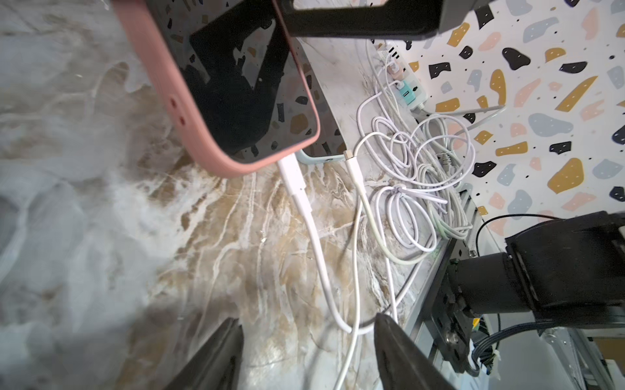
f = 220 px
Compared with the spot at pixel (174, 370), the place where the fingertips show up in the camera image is higher.
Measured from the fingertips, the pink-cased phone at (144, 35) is 0.11m away.
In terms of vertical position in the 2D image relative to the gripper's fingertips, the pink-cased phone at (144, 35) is further up.
